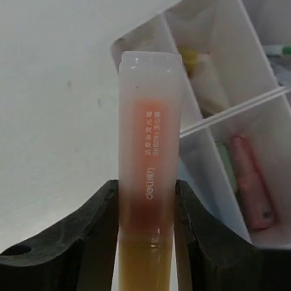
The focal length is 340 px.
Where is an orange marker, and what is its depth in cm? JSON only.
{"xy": [150, 114], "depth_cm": 12.7}
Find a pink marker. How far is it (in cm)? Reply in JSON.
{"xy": [253, 185], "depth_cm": 30.2}
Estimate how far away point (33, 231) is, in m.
0.312
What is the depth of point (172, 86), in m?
0.126
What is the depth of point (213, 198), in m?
0.253
